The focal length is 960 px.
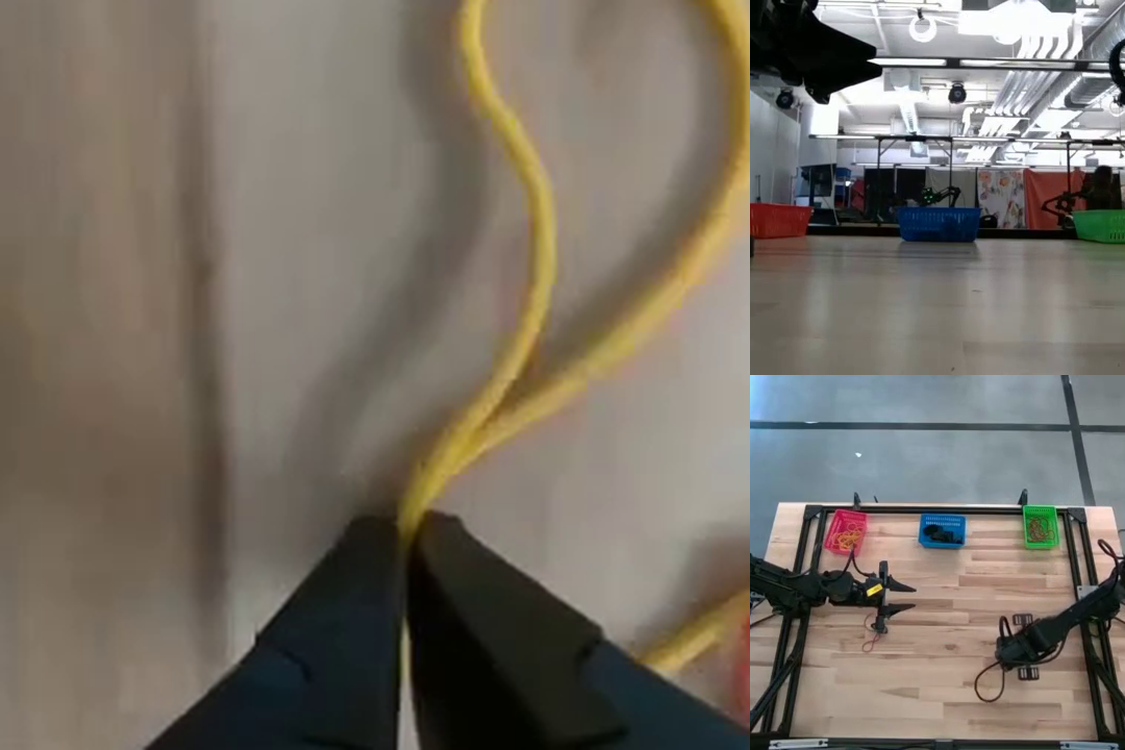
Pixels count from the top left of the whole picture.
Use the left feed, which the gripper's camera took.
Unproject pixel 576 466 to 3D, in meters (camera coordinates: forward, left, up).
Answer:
(0.111, -0.023, -0.011)

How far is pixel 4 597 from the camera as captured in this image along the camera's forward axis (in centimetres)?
10.7

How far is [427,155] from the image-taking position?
99 millimetres

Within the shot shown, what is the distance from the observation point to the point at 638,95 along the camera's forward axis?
0.100 metres

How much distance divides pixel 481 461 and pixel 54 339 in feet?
0.159

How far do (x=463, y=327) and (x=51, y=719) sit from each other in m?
0.067

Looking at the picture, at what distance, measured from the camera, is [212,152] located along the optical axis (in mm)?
96

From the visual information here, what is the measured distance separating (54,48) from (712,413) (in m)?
0.081

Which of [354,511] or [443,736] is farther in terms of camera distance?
[354,511]

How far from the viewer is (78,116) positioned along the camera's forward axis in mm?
93

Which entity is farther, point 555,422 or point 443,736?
point 555,422

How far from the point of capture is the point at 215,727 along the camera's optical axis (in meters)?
0.059

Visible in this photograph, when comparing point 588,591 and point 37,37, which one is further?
point 588,591

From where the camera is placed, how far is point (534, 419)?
108mm

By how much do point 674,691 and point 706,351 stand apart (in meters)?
0.052

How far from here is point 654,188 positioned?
10.3cm

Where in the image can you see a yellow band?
[615,184]

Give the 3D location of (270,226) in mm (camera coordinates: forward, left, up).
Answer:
(99, 11, 15)
